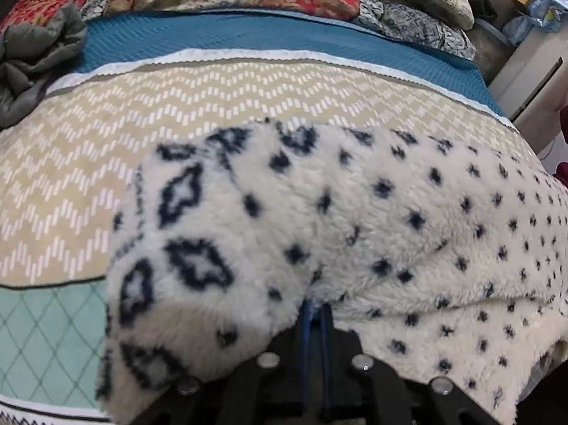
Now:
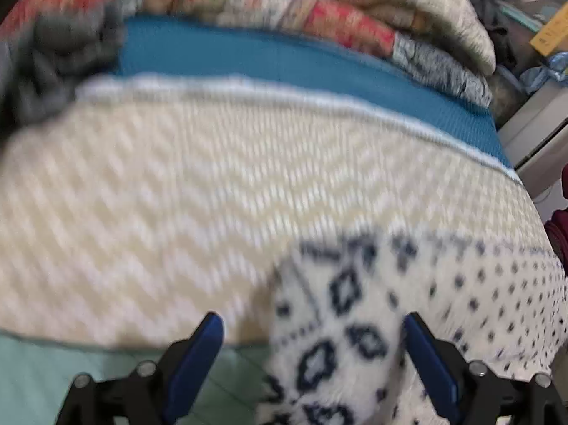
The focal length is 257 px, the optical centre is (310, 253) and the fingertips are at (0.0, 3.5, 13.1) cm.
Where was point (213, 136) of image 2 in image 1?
[155, 93]
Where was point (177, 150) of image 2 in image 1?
[120, 110]
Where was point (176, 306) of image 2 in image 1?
[90, 238]
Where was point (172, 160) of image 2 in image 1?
[114, 120]
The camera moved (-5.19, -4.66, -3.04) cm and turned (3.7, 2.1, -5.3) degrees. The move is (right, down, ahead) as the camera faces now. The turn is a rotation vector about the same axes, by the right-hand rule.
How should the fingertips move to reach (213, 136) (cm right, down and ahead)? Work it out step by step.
Match in image 1: (155, 93)
Lens distortion: too large to triangulate
Depth ≈ 22.8 cm
Right of the camera ≈ -9.8 cm
Down from the camera ≈ -11.8 cm
Offset = (right, down, depth) - fingertips = (-9.8, -11.8, 22.8) - (0.0, 3.5, 13.1) = (-9.8, -15.3, 9.7) cm
Between the fingers? no
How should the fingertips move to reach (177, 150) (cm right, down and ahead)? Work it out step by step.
Match in image 1: (120, 110)
Lens distortion: too large to triangulate
Depth ≈ 20.7 cm
Right of the camera ≈ -12.7 cm
Down from the camera ≈ -9.8 cm
Offset = (right, down, depth) - fingertips = (-12.7, -9.8, 20.7) - (0.0, 3.5, 13.1) = (-12.7, -13.3, 7.6) cm
Between the fingers? no
